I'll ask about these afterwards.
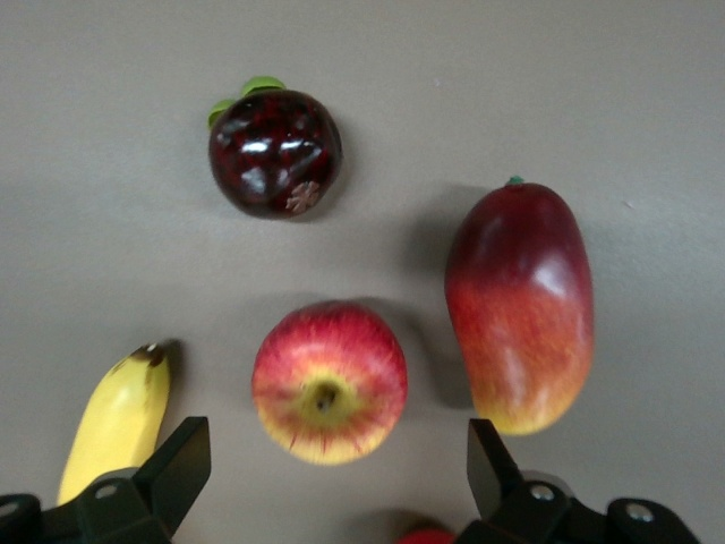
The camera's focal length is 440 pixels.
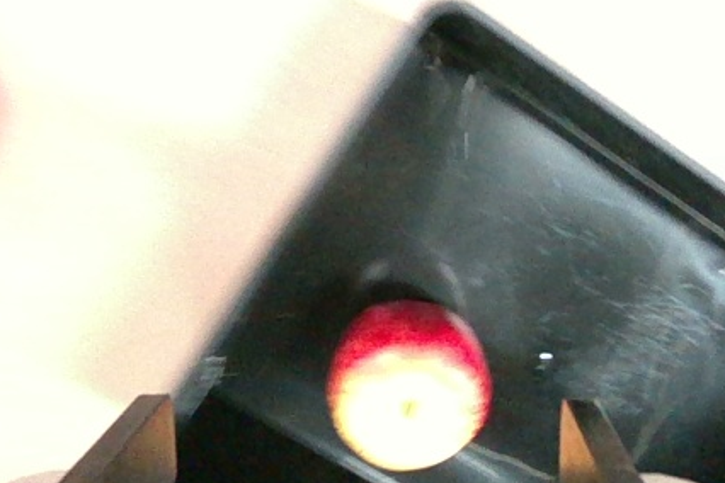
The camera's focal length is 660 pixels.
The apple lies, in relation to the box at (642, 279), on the left side of it in the image.
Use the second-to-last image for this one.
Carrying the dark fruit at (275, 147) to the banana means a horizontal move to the left in the frame.
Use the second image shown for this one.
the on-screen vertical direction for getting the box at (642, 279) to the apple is down
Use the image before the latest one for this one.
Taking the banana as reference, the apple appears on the right side in the photo.
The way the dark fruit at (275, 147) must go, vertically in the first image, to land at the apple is down.
